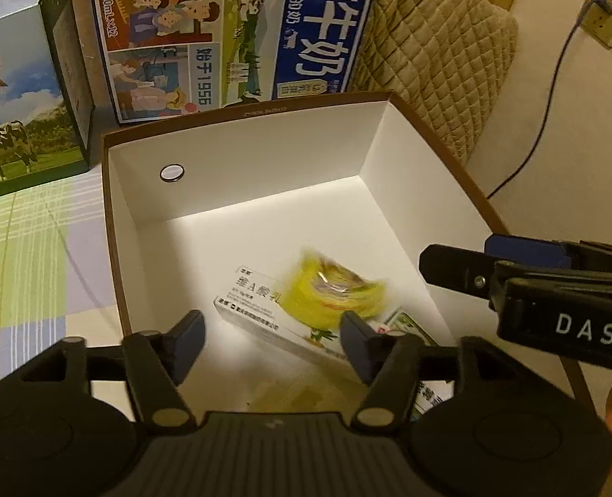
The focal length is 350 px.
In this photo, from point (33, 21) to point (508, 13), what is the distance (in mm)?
708

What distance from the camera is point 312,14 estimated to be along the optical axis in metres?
0.294

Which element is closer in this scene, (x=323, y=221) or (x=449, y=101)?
(x=323, y=221)

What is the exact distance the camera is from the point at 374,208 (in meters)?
0.360

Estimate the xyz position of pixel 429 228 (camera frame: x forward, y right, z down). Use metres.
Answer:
(0.298, 0.110, -0.017)

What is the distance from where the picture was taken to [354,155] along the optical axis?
34.2 cm

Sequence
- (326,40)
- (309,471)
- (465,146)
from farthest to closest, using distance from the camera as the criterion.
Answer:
(465,146), (326,40), (309,471)

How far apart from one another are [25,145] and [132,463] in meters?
0.347

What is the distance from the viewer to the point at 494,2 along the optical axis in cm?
46.0

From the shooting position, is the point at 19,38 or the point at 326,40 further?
the point at 326,40

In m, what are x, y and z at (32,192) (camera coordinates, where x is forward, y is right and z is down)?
(0.293, -0.296, -0.059)

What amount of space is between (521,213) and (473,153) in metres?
0.179

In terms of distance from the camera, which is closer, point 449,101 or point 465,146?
point 449,101

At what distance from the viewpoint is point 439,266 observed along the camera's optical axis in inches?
6.01

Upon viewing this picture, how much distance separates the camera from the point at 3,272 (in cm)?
24.4

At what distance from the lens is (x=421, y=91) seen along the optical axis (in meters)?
0.511

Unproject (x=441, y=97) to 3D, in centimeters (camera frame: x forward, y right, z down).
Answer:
(54.4, 24.4, -26.0)

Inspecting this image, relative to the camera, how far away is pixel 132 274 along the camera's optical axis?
0.201 metres

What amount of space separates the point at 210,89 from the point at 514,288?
35.7 centimetres

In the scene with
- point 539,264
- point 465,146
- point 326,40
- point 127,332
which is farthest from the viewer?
point 465,146

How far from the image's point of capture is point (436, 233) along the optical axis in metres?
0.293

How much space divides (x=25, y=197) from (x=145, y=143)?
20.3cm

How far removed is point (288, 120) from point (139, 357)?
227mm
